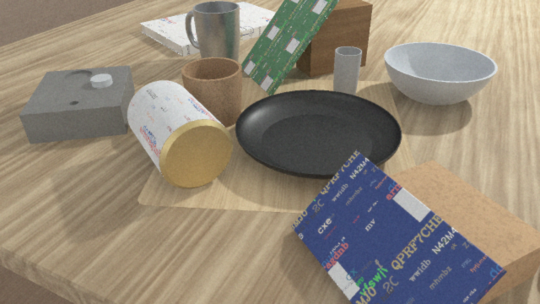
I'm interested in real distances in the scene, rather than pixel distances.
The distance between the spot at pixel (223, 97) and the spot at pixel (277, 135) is 8 cm.
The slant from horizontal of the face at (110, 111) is 90°.
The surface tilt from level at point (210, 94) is 87°.
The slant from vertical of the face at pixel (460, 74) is 41°.
